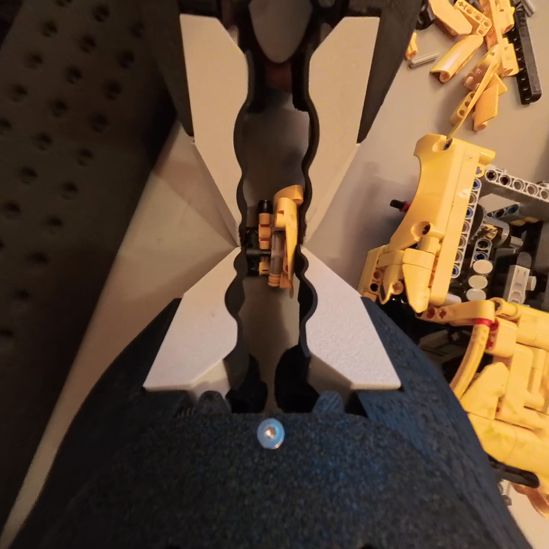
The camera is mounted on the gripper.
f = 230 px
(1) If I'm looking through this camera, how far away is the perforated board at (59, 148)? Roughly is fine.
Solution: ~132 mm
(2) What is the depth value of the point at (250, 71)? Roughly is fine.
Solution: ~91 mm
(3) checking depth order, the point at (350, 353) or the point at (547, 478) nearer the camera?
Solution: the point at (350, 353)
